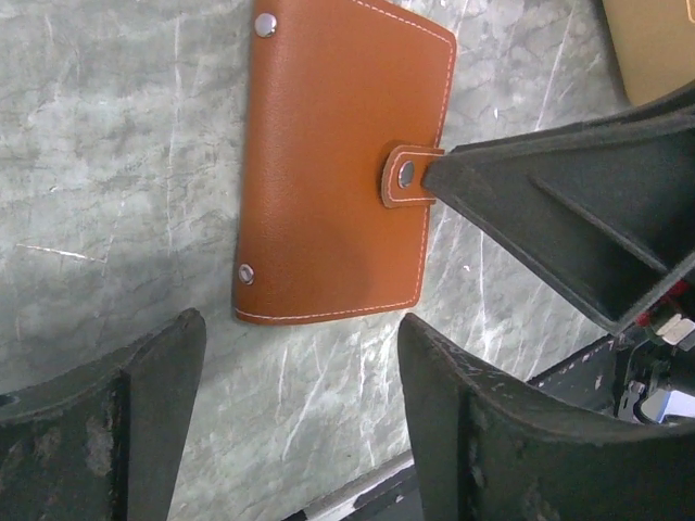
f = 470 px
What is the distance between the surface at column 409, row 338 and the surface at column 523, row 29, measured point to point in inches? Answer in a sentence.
They're about 6.8 inches apart.
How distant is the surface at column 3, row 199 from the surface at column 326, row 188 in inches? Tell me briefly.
Straight line: 3.5 inches.
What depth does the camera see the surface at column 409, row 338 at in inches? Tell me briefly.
Approximately 5.0 inches.
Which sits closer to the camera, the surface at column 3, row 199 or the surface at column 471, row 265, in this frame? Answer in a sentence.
The closer one is the surface at column 3, row 199.
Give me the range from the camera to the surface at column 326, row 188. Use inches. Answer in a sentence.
The surface at column 326, row 188 sits about 6.0 inches away.
